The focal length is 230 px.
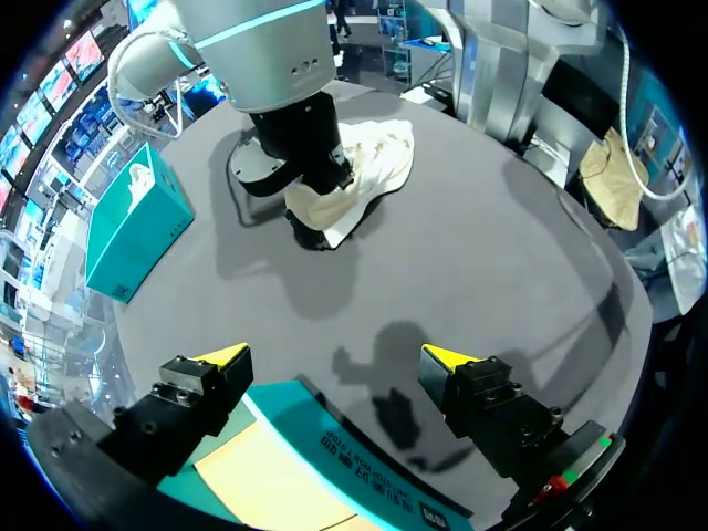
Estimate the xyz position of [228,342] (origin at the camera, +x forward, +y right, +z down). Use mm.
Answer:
(320, -186, 122)

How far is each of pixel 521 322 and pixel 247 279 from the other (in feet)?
1.418

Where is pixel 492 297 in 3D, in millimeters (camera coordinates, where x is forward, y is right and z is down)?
(287, 210, 46)

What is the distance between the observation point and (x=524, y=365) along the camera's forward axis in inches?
9.39

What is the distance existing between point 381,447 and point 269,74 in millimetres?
395

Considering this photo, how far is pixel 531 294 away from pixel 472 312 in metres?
0.112

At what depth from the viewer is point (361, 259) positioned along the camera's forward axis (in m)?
0.342

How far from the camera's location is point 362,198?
0.351m

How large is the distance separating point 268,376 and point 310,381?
63 mm

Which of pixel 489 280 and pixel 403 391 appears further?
pixel 489 280

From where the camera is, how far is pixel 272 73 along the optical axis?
11.0cm

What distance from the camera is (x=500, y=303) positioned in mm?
281

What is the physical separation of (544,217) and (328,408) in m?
0.487

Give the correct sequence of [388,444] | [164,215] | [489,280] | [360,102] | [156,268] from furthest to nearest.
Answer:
[360,102], [156,268], [164,215], [489,280], [388,444]

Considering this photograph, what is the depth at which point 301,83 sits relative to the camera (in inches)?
4.96

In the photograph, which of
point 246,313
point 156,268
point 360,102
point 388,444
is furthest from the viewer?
point 360,102

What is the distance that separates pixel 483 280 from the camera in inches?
11.78

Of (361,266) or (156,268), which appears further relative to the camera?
(156,268)

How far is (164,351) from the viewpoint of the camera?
327 millimetres

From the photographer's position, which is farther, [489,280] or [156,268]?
[156,268]

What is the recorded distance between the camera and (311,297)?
331 millimetres

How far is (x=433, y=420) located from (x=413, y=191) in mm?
354

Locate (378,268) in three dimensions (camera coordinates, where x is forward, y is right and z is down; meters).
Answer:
(0.333, 0.046, 0.005)
